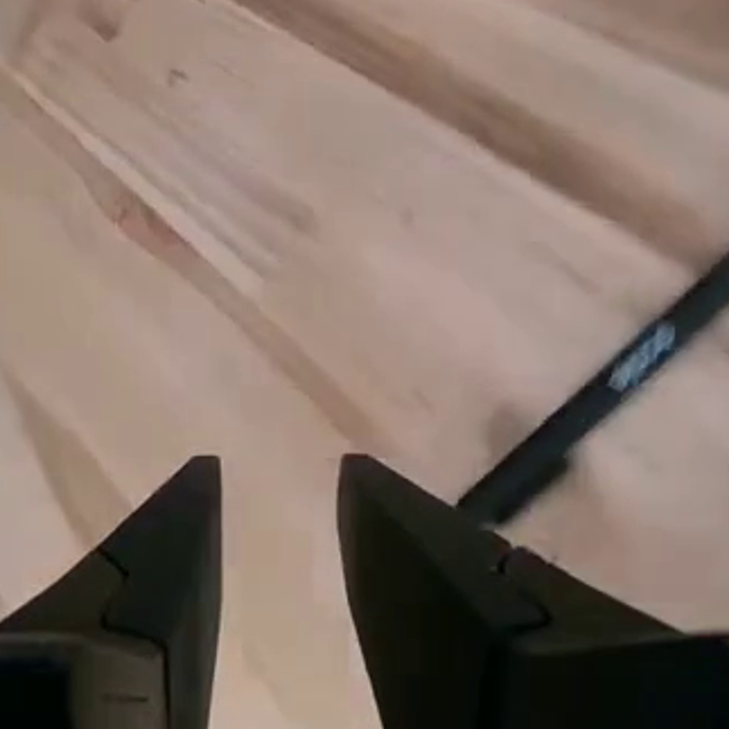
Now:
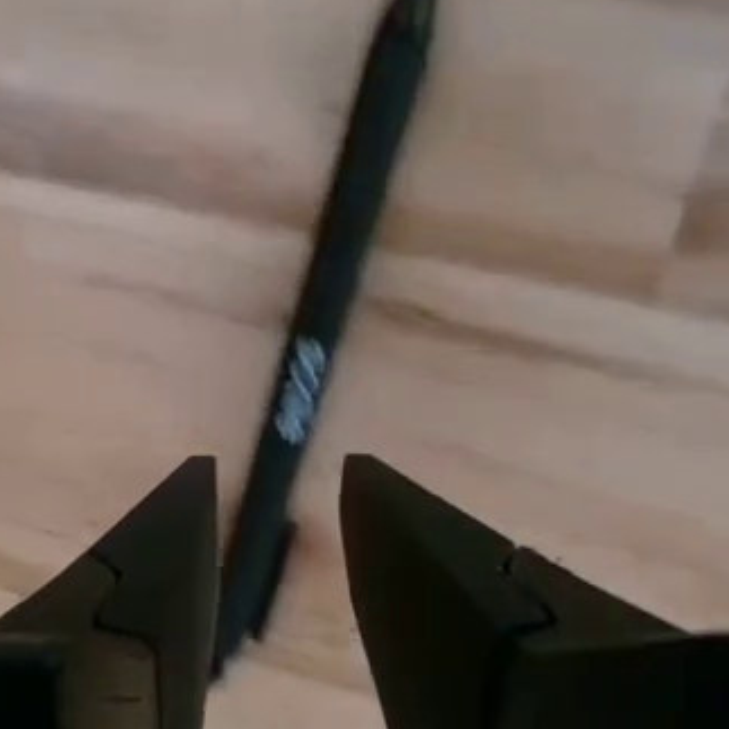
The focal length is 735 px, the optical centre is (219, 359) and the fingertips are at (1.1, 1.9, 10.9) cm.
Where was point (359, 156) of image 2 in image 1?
out of view
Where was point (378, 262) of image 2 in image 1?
out of view
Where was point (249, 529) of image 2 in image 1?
[525, 451]
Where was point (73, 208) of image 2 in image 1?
[545, 201]
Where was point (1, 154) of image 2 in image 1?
[512, 150]
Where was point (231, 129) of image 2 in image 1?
[682, 196]
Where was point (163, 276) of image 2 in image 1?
[581, 263]
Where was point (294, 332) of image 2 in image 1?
[659, 320]
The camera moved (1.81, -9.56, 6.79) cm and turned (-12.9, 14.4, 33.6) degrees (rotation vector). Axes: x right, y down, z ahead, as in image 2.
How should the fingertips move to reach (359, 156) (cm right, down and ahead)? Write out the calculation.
Match in image 1: out of view, so can't triangulate
Depth by eye ≈ 12.3 cm
Right of the camera = (x - centre x) * depth / focal length = (359 - 219) * 12.3 / 735 = 2.3 cm
Down from the camera = (y - centre y) * depth / focal length = (156 - 359) * 12.3 / 735 = -3.4 cm
Offset = (right, down, depth) - fingertips = (2.3, -3.4, 12.3) - (1.1, 1.9, 10.9) = (1.2, -5.3, 1.4) cm
Between the fingers? no
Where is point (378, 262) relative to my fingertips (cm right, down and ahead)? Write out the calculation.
Match in image 1: out of view, so can't triangulate
Depth by eye ≈ 13.0 cm
Right of the camera = (x - centre x) * depth / focal length = (378 - 219) * 13.0 / 735 = 2.8 cm
Down from the camera = (y - centre y) * depth / focal length = (262 - 359) * 13.0 / 735 = -1.7 cm
Offset = (right, down, depth) - fingertips = (2.8, -1.7, 13.0) - (1.1, 1.9, 10.9) = (1.7, -3.6, 2.1) cm
Between the fingers? no
